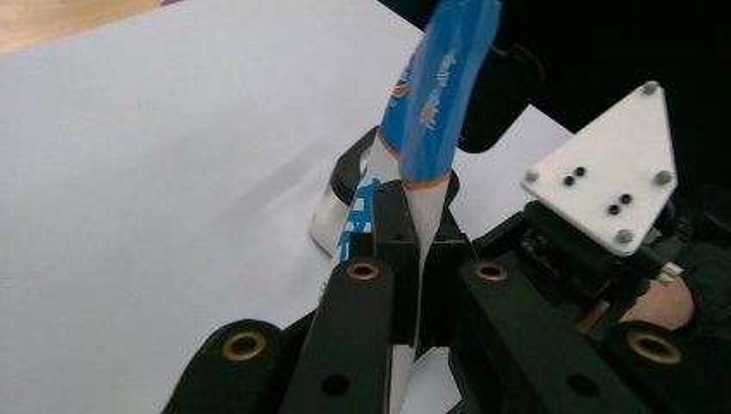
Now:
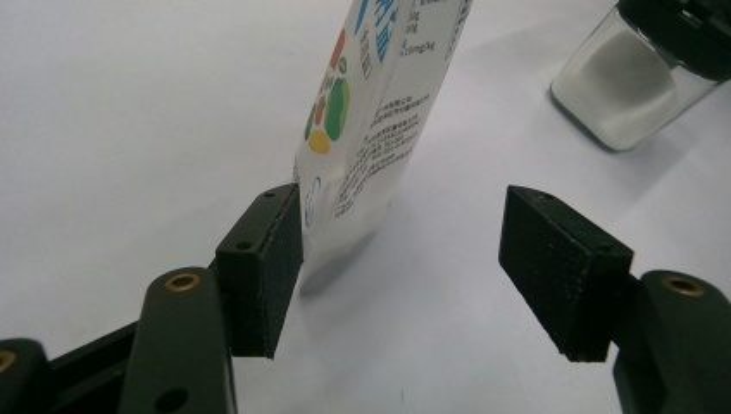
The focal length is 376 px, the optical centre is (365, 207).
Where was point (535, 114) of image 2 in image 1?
[295, 260]
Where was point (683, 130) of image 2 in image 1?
hidden
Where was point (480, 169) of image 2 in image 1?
hidden
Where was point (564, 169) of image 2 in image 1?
hidden
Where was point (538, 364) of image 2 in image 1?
out of view
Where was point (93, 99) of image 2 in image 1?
out of view
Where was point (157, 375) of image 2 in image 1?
on the gripper
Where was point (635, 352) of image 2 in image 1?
on the gripper
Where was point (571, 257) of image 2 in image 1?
on the gripper
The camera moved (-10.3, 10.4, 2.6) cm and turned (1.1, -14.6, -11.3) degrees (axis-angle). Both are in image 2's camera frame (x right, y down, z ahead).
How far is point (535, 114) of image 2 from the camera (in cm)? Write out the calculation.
In image 1: (295, 260)
Lens distortion: small
Corrected for the turn = (295, 260) rotated by (-1.1, 14.6, 11.3) degrees = (381, 261)
Shift in x = 381 - 535 = -154 px
Pixels from centre = 381 - 365 = 16 px
Depth = (focal length * move right - pixels from centre * move ahead) / shift = (376 * (-10.3) - 16 * 2.6) / (-154) = (-3872.8 - 41.6) / (-154) = -3914.4 / (-154) = 25.4 cm
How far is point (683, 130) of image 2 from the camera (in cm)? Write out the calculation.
In image 1: hidden, so can't triangulate
Estimated depth ≈ 28.6 cm
